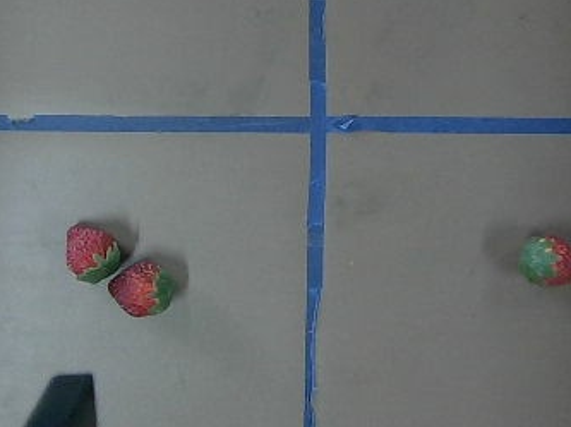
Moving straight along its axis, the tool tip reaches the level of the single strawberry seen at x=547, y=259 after 30 centimeters.
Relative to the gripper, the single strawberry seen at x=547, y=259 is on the right.
